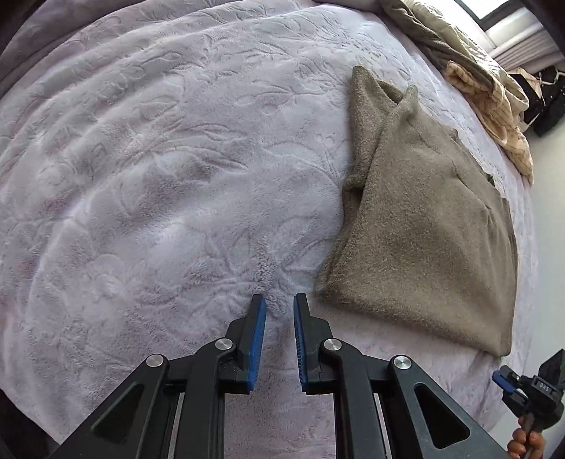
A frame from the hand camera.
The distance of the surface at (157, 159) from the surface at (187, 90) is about 6cm.
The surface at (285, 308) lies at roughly 12cm from the camera.
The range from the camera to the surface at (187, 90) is 14cm.
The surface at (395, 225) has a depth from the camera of 16cm.
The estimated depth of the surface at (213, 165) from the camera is 13cm.
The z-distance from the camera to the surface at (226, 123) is 14cm.
